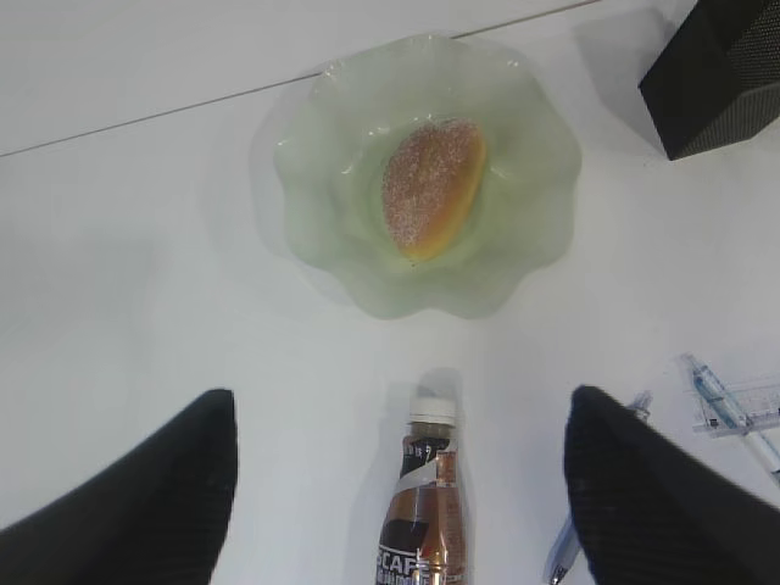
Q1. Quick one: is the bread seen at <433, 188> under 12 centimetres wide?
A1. Yep

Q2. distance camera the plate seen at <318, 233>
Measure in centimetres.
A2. 43.9 centimetres

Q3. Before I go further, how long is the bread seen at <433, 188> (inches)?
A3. 4.0 inches

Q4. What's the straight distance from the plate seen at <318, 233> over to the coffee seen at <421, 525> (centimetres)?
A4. 21.0 centimetres

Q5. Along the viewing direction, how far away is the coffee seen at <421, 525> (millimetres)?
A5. 378 millimetres

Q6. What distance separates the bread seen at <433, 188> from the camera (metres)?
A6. 0.413 metres

